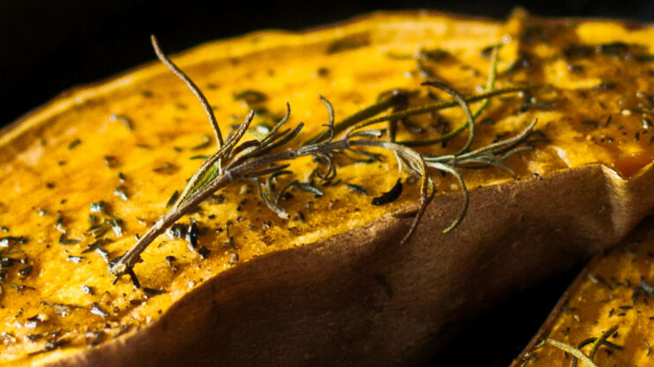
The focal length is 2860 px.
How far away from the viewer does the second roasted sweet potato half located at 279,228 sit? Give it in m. 0.409 metres
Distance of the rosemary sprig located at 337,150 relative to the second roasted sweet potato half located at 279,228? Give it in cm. 1.6 centimetres
